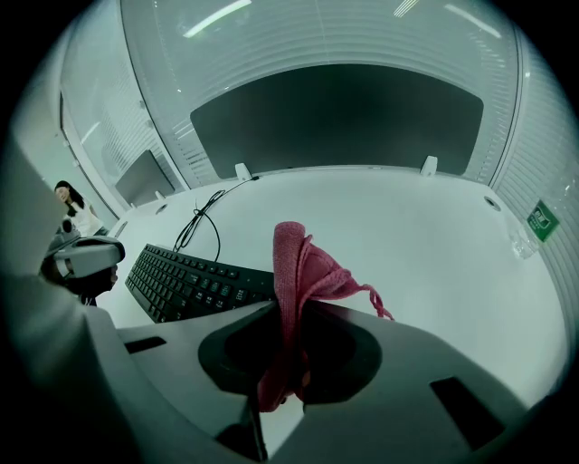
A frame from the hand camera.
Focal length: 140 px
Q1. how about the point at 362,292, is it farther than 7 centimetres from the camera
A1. yep

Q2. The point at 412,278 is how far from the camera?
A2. 13.1 centimetres

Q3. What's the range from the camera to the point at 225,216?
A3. 29.9 centimetres

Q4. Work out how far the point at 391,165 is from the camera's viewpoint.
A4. 29.6 centimetres

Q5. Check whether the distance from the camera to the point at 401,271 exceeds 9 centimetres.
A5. yep

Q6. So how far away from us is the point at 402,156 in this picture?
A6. 26.9 centimetres

